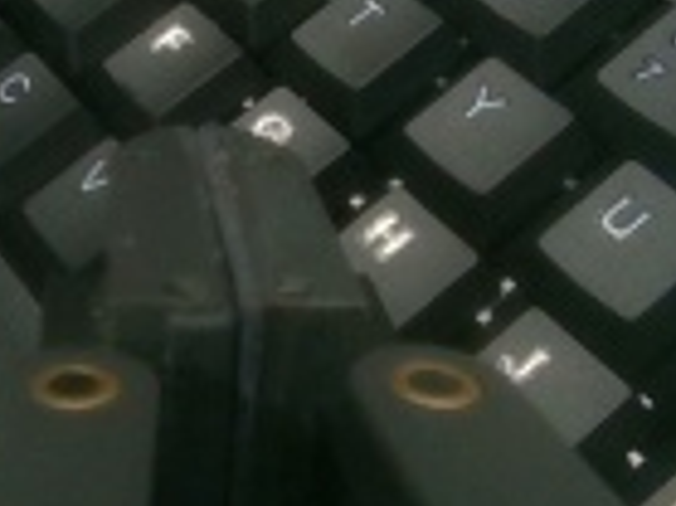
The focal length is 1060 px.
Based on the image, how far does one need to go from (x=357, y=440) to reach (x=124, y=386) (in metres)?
0.01

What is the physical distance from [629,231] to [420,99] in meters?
0.03

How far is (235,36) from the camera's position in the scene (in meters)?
0.14

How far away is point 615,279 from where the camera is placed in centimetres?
11.2

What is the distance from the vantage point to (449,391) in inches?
2.90

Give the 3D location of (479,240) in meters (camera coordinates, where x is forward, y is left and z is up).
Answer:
(0.118, -0.014, 0.002)

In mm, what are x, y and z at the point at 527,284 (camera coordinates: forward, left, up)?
(117, -19, -3)

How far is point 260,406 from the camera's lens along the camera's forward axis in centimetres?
7.7

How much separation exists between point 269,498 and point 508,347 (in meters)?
0.04

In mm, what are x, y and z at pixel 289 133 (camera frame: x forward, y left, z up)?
(123, 6, 14)

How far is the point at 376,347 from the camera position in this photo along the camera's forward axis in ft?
0.25

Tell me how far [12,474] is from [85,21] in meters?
0.09

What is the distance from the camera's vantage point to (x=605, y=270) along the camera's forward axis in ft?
0.37

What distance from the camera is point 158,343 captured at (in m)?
0.07

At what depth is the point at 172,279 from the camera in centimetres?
7.6

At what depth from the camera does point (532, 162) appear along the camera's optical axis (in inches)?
4.68
